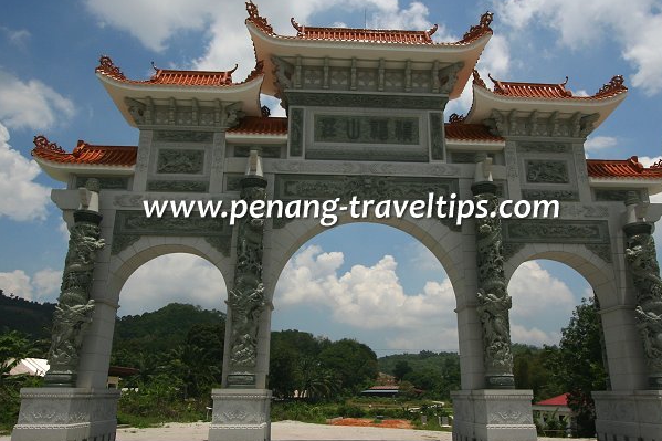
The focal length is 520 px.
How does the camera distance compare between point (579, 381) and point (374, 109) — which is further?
point (579, 381)

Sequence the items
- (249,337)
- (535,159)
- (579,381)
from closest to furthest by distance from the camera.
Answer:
(249,337) → (535,159) → (579,381)

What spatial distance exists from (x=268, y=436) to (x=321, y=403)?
35.3 m

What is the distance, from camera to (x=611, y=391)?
436 inches

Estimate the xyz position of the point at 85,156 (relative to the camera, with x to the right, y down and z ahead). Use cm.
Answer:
(-538, -142, 1165)

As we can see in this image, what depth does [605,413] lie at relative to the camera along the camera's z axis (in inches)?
448

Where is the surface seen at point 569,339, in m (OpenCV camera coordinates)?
(10.73, 5.35, 23.12)

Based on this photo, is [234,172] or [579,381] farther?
[579,381]

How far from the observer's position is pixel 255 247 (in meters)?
10.4

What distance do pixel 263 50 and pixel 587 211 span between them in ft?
26.5

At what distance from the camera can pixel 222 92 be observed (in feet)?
37.0

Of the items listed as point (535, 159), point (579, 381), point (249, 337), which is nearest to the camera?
point (249, 337)

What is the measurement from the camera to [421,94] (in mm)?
11802

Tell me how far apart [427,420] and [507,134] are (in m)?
22.4

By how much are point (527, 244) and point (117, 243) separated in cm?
869

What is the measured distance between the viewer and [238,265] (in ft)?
33.8

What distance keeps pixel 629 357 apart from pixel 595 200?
11.2ft

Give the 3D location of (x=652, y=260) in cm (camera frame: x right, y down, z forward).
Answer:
(669, 82, 1061)

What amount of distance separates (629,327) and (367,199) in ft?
20.2

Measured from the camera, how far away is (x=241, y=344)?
987 centimetres

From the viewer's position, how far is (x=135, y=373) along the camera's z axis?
1362 inches

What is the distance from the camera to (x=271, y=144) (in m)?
11.5
